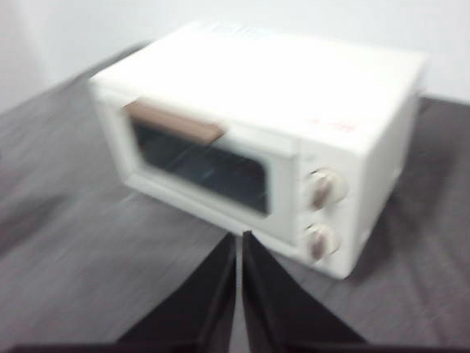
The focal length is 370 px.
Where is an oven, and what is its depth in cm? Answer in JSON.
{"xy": [271, 133], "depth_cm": 34.9}
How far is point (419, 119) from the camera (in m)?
0.669
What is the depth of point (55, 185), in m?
0.628
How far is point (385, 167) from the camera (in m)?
0.397
